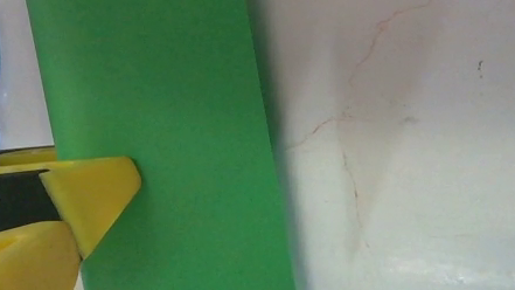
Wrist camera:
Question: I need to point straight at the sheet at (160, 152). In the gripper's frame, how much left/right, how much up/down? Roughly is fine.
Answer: 6 cm left; 5 cm down.

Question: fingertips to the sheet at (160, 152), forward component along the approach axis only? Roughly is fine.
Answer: 10 cm.

